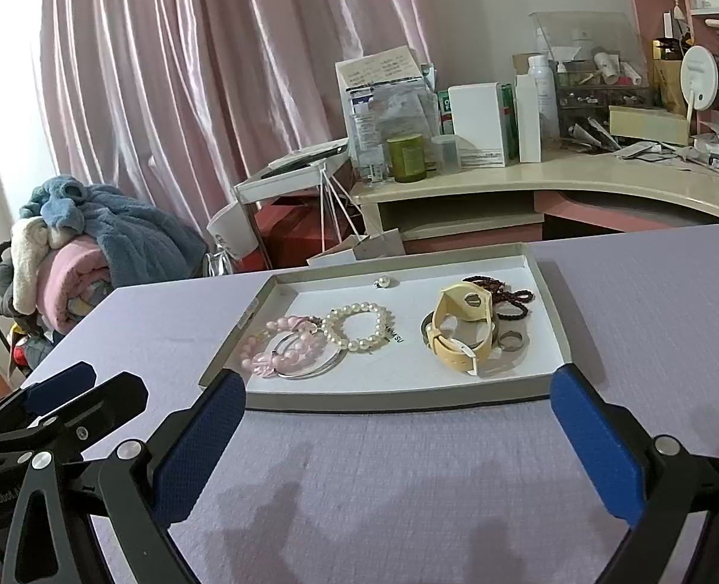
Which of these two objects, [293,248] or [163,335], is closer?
[163,335]

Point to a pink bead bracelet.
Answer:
(274, 347)

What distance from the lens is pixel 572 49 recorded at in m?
0.702

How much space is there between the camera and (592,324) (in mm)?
271

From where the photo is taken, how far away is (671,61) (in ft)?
1.831

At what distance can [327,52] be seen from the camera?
92.7cm

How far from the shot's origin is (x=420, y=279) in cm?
40.2

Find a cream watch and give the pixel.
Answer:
(460, 331)

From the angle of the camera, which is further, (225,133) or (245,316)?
(225,133)

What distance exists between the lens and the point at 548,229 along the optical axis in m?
0.726

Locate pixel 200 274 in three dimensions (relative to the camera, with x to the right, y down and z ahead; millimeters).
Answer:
(-591, -57, 1278)

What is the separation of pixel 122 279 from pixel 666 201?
4.503ft

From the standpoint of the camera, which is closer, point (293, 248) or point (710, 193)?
point (710, 193)

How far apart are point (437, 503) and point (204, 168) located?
1219 mm

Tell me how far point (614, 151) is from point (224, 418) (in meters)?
0.942

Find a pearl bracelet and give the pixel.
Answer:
(356, 326)

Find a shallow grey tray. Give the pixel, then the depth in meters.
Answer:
[399, 400], 0.248 meters

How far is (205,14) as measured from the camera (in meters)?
0.827

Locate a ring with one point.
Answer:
(511,339)

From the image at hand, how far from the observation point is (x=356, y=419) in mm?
264

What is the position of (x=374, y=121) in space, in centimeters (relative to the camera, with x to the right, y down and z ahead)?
(2.7, -35.9, 71.7)

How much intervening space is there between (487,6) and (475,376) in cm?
106.1
